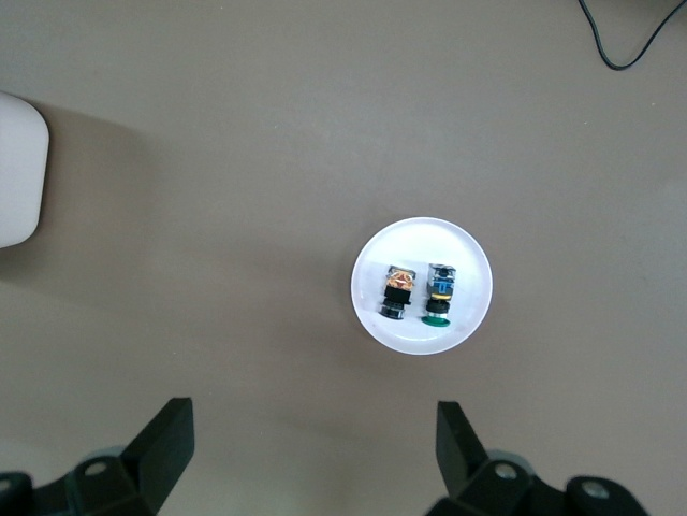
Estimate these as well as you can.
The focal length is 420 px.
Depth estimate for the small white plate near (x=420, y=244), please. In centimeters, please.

55.6 centimeters.

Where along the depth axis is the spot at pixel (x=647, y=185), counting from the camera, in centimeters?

53.5 centimeters.

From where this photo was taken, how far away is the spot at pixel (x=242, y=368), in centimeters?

59.9 centimeters.

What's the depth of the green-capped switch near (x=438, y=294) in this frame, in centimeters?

53.3 centimeters.

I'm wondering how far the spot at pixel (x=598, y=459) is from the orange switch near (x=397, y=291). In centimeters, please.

38.6 centimeters.

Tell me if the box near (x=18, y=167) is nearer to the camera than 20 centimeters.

No.

